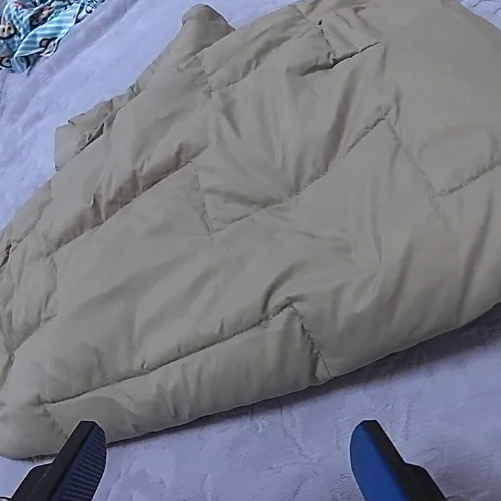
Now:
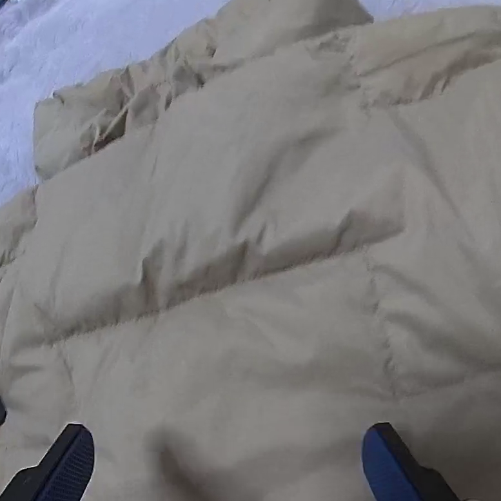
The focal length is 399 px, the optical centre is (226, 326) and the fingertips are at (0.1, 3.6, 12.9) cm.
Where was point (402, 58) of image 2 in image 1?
[229, 58]
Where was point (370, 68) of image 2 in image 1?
[213, 69]
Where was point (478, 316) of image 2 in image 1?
[250, 176]
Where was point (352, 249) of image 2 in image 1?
[186, 162]
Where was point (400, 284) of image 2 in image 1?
[209, 172]
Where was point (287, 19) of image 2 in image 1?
[179, 52]
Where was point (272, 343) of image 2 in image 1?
[146, 217]
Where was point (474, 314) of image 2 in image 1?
[247, 175]
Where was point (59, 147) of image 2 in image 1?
[67, 152]
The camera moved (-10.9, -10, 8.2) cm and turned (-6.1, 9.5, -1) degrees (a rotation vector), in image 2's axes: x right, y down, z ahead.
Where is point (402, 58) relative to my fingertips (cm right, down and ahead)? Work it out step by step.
In image 1: (229, 58)
Lens distortion: too large to triangulate
Depth: about 13.4 cm
Right of the camera: about 7.8 cm
Down from the camera: about -11.8 cm
Offset = (right, down, depth) - fingertips = (7.8, -11.8, 13.4) - (0.1, 3.6, 12.9) = (7.7, -15.4, 0.5) cm
Would closing now pinch that exact spot? no
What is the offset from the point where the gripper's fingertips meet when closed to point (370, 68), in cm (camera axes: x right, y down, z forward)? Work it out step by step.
In image 1: (213, 69)
Lens distortion: too large to triangulate
Depth: about 14.0 cm
Right of the camera: about 6.3 cm
Down from the camera: about -11.3 cm
Offset = (right, down, depth) - fingertips = (6.3, -11.3, 14.0) - (0.1, 3.6, 12.9) = (6.2, -14.9, 1.1) cm
Would closing now pinch that exact spot? no
